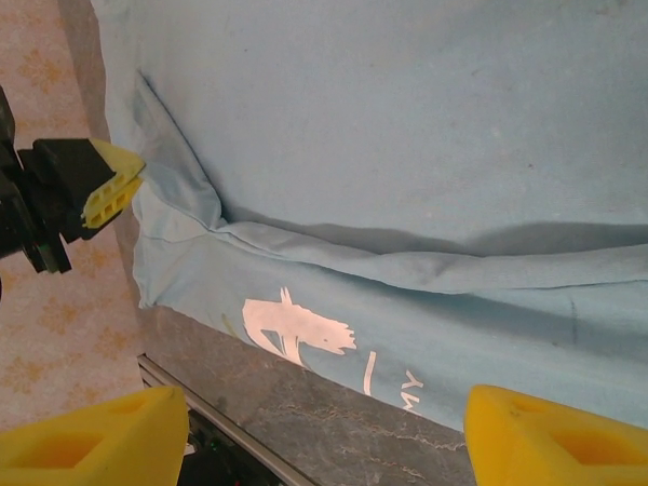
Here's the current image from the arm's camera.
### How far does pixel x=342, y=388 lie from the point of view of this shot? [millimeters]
290 millimeters.

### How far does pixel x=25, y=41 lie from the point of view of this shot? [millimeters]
593 millimeters.

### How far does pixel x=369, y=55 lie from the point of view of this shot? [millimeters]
206 millimeters.

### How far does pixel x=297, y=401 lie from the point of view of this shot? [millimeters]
342 millimeters.

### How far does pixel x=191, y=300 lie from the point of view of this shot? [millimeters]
439 millimeters.

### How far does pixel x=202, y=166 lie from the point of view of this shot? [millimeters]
367 millimeters.

